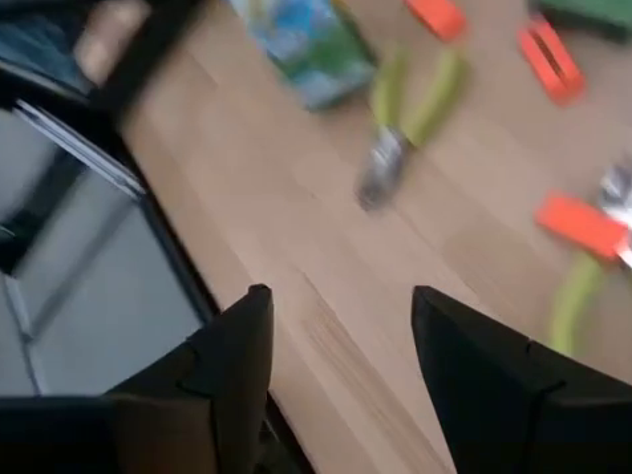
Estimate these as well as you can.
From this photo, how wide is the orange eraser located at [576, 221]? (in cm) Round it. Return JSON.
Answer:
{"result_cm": 2}
